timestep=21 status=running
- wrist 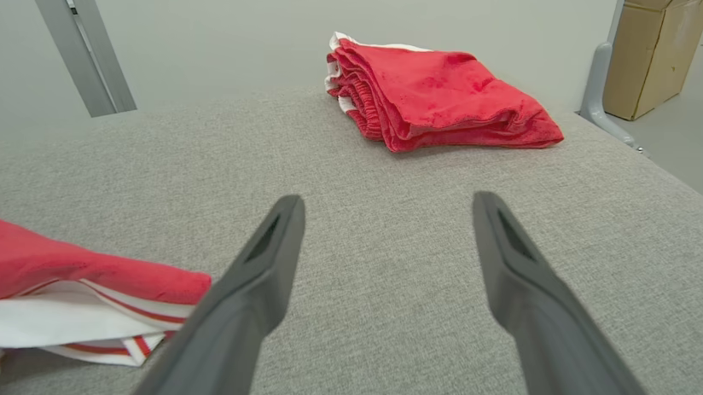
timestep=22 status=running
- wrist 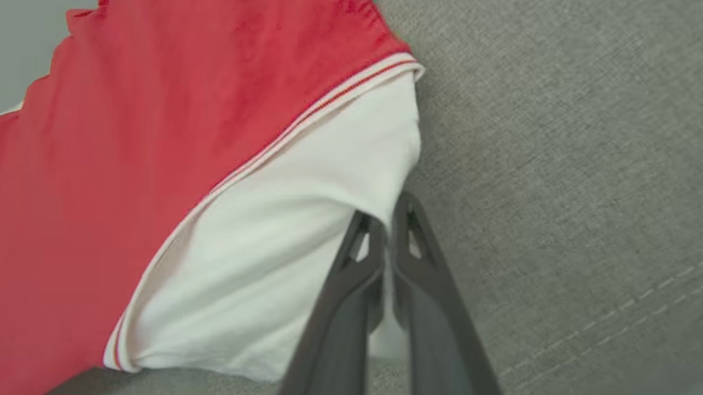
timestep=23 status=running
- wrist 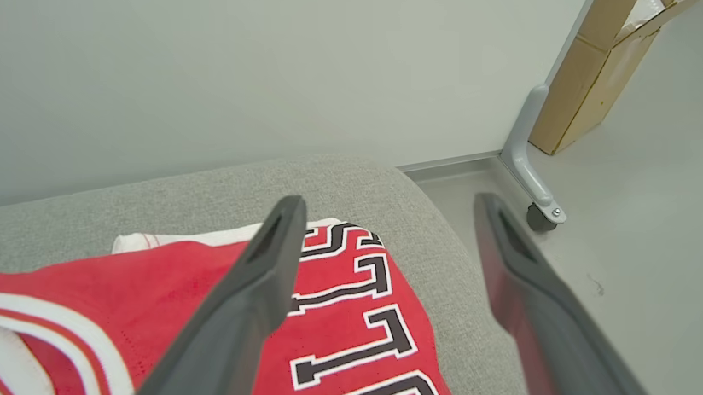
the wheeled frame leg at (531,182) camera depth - 0.854m
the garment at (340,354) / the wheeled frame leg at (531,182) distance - 0.756m
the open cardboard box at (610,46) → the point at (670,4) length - 0.142m
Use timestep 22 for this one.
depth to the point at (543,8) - 0.140m
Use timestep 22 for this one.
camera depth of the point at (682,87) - 0.119m
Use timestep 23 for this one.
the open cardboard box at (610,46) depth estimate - 0.797m
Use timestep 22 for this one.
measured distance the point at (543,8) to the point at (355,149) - 0.083m
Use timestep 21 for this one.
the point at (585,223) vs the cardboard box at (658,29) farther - The cardboard box at (658,29)
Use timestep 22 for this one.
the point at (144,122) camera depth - 0.229m
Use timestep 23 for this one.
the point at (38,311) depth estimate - 0.191m
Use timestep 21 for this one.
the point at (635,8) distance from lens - 0.938m
